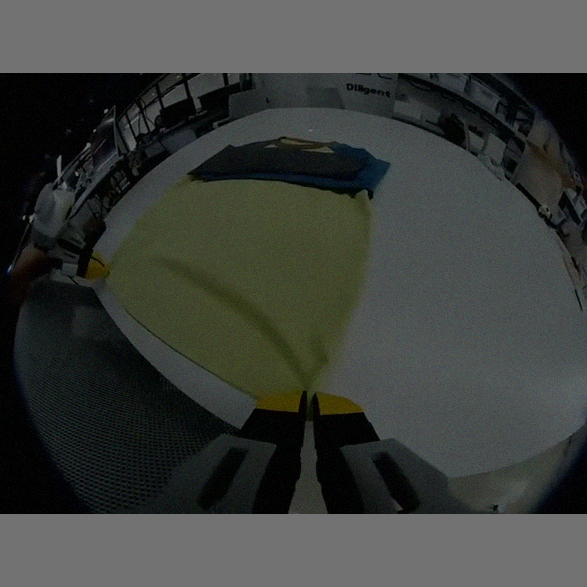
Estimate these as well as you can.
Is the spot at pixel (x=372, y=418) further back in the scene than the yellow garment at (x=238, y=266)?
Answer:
No.
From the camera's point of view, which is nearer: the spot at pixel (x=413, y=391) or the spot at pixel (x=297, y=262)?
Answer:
The spot at pixel (x=413, y=391).
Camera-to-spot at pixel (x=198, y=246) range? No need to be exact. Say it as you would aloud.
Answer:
Eighteen centimetres.
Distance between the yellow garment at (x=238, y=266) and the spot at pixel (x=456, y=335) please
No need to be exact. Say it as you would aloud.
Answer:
Twenty centimetres.
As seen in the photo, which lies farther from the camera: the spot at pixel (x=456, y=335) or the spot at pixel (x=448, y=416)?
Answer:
The spot at pixel (x=456, y=335).
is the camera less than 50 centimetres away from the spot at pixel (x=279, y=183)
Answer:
Yes.
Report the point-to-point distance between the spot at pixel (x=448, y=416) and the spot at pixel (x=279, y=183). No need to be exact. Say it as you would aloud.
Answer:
Thirty-two centimetres.
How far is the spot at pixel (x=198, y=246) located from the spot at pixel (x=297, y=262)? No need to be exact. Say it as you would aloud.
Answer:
Eleven centimetres.
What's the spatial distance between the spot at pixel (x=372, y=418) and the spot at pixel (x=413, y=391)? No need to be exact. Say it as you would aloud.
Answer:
Four centimetres.
